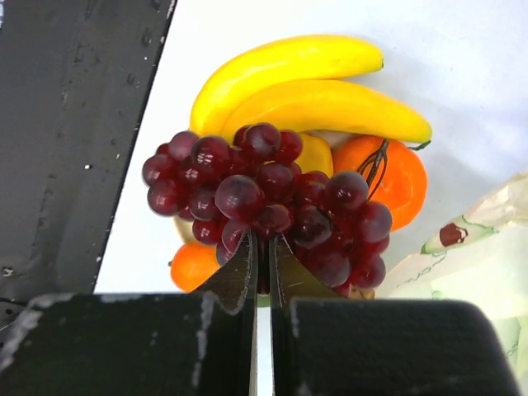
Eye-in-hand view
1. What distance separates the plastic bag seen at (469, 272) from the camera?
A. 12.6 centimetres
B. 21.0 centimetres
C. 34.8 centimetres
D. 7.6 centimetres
C
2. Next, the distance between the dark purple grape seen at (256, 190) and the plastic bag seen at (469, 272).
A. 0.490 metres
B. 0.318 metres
B
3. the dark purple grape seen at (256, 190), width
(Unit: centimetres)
2.0 centimetres
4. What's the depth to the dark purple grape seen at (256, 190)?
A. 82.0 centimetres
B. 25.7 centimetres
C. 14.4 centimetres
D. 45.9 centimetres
C
